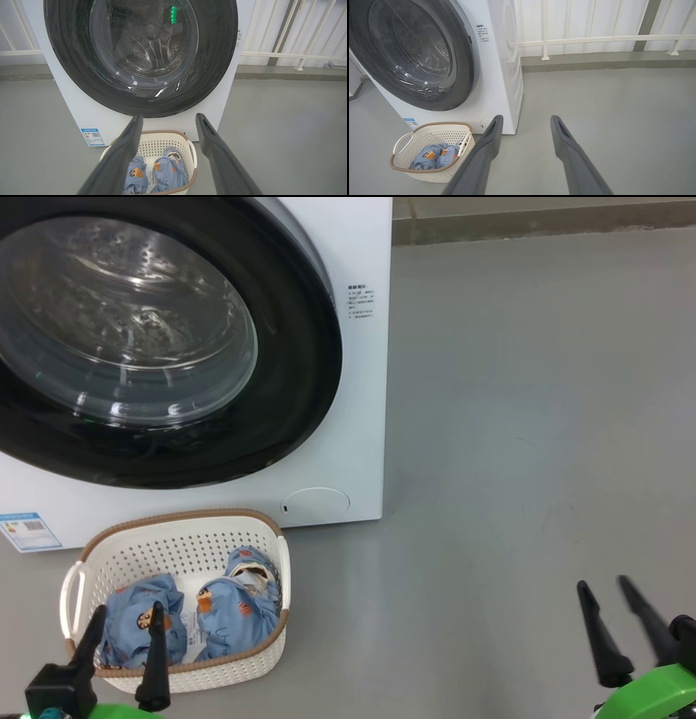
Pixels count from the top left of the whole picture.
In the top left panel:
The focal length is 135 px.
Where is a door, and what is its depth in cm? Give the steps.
Pixel: (217, 54)
Edges: (57, 59), (231, 59)
Apparent size = 231 - 57 = 174 px
Physical size ~ 45.8 cm
Depth = focal length * physical size / apparent size = 135 * 45.8 / 174 = 35.5 cm
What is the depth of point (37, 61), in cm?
116.4
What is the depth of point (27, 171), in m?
0.479
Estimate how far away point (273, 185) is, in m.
0.475
